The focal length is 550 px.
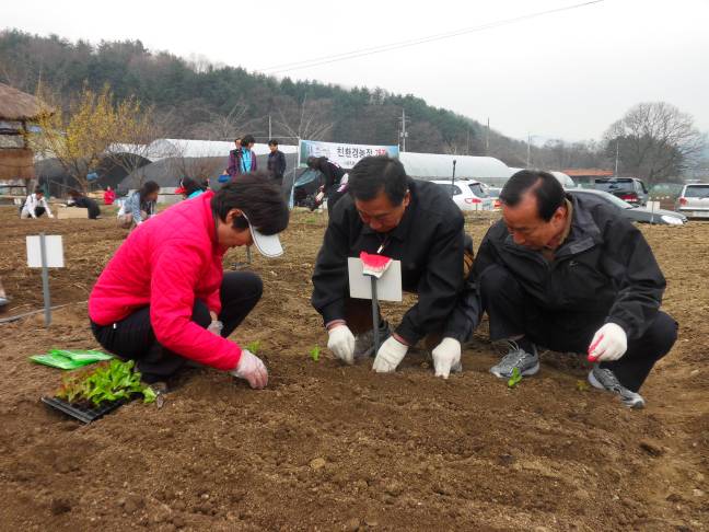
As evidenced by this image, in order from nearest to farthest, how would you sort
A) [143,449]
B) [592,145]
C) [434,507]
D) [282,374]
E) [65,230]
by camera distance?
[434,507] < [143,449] < [282,374] < [65,230] < [592,145]

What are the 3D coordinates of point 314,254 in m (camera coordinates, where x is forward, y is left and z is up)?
(7.47, 0.54, 0.15)

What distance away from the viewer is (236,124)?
1612 inches

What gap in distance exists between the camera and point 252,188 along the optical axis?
2244mm

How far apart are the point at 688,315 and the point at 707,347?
0.84 m

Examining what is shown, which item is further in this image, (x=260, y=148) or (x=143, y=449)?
(x=260, y=148)

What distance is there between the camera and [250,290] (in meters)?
3.05

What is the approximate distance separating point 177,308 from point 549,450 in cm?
150

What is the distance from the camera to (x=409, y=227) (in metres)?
2.89

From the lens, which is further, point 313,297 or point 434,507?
point 313,297

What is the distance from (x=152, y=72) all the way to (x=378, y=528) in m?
49.1

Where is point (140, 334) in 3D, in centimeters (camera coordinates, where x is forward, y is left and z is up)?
(246, 95, -30)

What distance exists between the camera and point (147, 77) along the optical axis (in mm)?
44000

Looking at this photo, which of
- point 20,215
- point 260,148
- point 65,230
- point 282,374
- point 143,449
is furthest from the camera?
point 260,148

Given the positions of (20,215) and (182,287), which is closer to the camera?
(182,287)

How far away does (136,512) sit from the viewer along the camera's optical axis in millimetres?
1666

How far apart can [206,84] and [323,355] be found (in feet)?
149

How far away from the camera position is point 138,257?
7.63 feet

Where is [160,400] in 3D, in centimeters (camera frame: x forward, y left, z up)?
(238, 83, -58)

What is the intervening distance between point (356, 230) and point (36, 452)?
5.80 ft

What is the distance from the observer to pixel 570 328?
288cm

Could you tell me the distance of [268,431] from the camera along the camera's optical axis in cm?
211

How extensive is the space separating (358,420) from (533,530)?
32.4 inches
